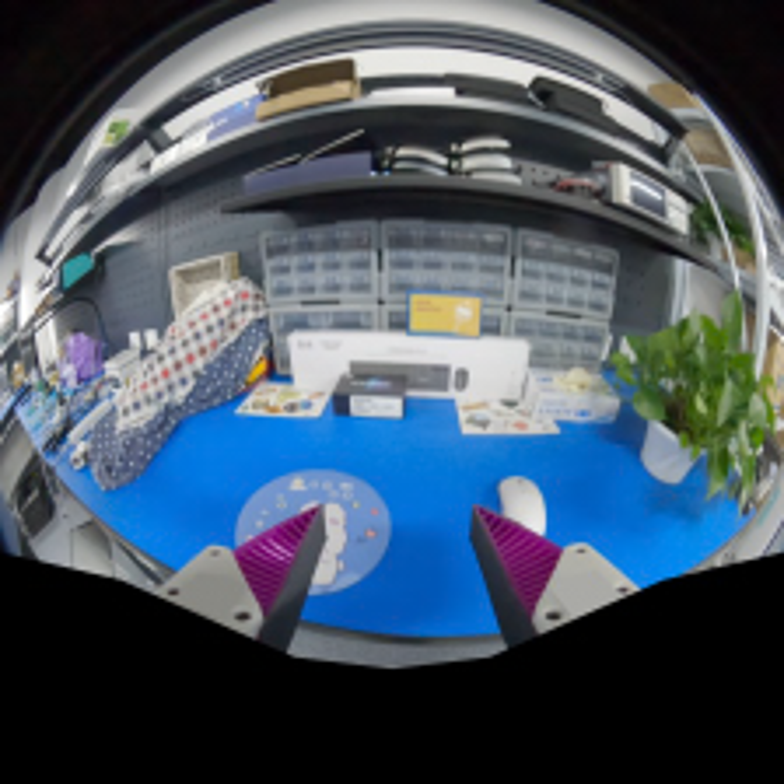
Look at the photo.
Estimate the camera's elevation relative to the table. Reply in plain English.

It's 33.6 cm up.

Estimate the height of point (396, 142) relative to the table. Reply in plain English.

It's 56.3 cm up.

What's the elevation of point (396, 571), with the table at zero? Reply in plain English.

Its height is 0.0 cm.

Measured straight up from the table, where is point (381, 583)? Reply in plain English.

Its height is 0.0 cm.

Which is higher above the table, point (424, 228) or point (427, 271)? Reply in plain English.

It's point (424, 228).

